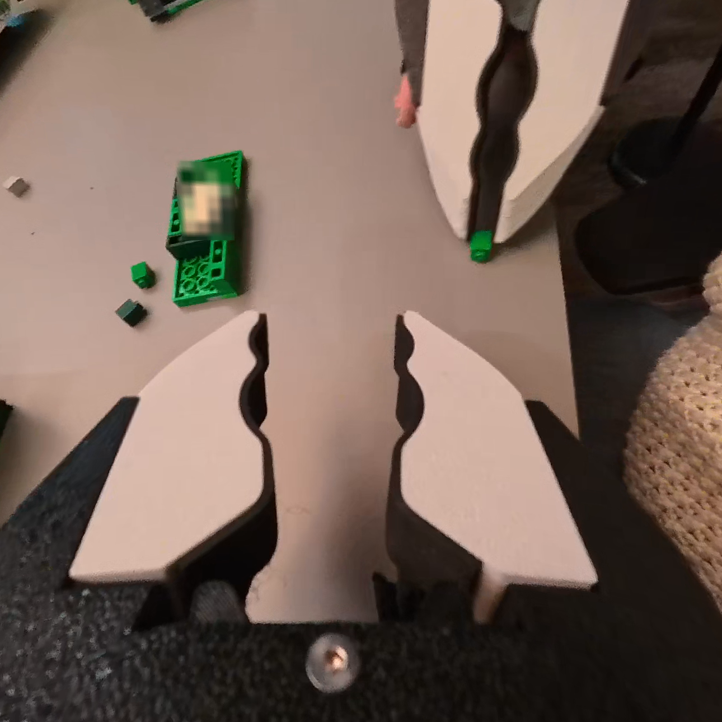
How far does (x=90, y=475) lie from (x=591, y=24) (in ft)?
0.635

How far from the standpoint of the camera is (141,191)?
25.9 centimetres

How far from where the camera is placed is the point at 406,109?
9.03 inches

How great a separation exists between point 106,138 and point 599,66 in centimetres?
29.1

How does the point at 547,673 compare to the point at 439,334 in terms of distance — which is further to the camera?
the point at 439,334

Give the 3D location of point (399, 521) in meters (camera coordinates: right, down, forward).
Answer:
(0.006, 0.025, 0.073)

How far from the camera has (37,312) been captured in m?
0.232

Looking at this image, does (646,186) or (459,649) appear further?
(646,186)

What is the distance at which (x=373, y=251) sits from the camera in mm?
210

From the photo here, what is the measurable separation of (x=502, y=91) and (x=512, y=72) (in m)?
0.014

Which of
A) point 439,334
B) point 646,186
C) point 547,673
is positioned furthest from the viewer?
point 646,186

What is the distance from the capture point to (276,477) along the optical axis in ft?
0.565

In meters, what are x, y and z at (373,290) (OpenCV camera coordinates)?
(0.004, -0.032, 0.201)

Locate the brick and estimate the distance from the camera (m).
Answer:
(481, 246), 0.190 m

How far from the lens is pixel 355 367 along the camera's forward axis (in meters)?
0.186

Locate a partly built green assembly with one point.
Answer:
[206,259]

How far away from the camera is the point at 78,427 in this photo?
0.644ft

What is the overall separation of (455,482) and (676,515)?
0.173 metres

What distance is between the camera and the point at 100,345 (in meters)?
0.214
